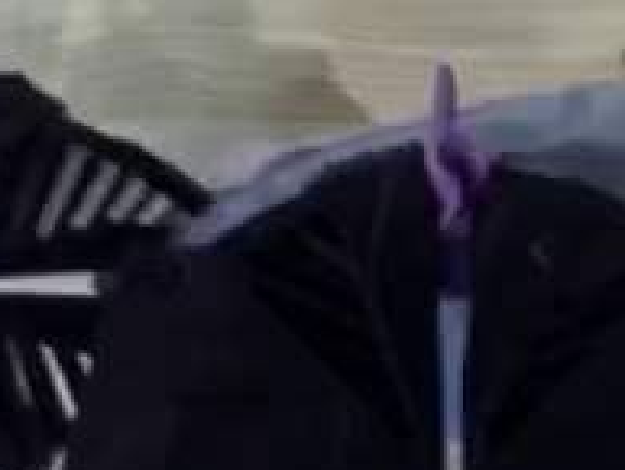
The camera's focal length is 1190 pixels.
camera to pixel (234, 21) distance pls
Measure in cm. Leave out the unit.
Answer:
36
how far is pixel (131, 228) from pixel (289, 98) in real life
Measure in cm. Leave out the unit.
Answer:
10
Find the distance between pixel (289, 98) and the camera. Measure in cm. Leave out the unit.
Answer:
35
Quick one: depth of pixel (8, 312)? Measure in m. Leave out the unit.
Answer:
0.26
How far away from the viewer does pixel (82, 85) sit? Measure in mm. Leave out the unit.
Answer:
387
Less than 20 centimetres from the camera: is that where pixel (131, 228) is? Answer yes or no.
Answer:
no
